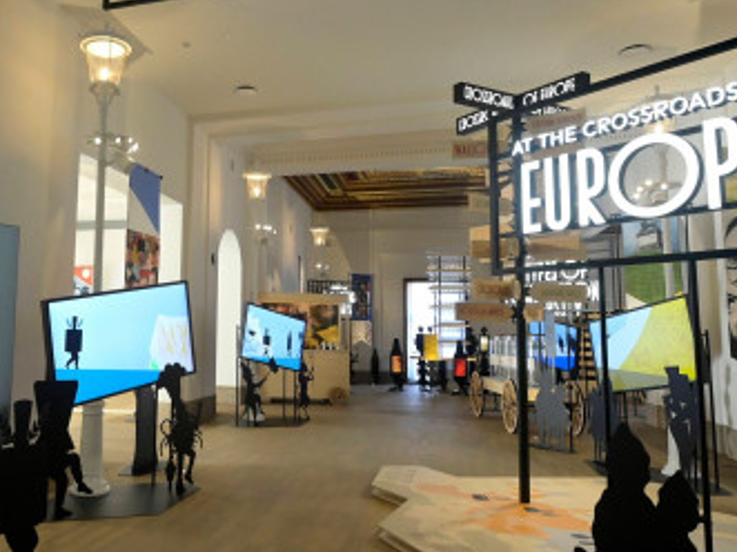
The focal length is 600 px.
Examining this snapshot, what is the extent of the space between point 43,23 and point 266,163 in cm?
581

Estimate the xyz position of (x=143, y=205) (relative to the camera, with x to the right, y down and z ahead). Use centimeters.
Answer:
(-252, -79, 639)

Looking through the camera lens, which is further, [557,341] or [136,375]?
[557,341]

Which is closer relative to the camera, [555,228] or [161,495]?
[555,228]

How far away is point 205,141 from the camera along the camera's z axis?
27.0 ft

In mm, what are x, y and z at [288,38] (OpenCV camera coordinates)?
(-815, -2291, 5844)

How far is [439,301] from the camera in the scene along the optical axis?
1739 centimetres

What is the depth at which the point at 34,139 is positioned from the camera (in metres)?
4.51

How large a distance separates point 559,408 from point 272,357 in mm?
3497

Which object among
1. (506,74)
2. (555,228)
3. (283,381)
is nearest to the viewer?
(555,228)

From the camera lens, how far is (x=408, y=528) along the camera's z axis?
145 inches

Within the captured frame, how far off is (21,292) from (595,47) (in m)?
5.78

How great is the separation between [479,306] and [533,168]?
5.17 m

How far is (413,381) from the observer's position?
54.9 feet

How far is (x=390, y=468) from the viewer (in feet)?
17.5

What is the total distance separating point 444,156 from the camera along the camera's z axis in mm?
9866

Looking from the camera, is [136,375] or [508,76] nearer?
[136,375]

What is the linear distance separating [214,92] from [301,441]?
4.24 metres

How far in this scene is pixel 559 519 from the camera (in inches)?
162

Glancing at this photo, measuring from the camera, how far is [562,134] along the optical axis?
3.32 meters

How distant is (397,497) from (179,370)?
1848 millimetres

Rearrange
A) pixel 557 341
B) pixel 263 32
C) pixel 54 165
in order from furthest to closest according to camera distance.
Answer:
1. pixel 557 341
2. pixel 263 32
3. pixel 54 165

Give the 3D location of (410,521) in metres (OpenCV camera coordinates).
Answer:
(0.22, 1.50, 3.82)
